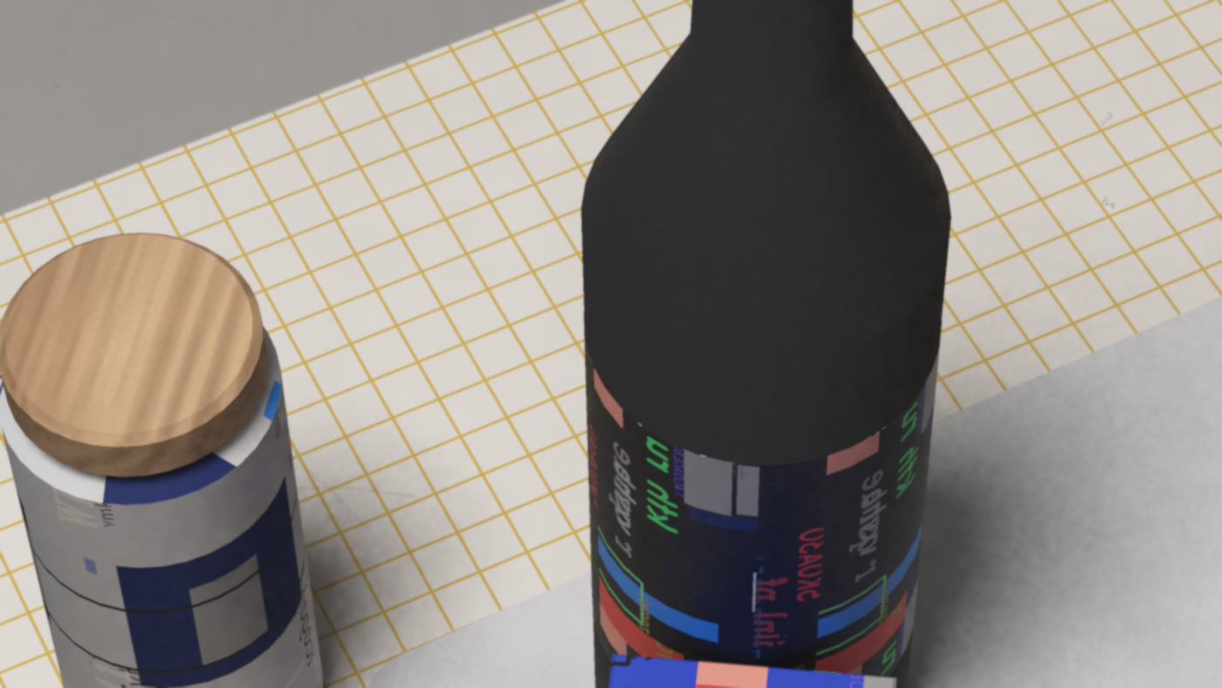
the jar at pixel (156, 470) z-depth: 825 mm.
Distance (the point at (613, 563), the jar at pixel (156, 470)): 111 mm.
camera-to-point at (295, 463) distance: 996 mm.
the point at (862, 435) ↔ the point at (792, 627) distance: 68 mm.
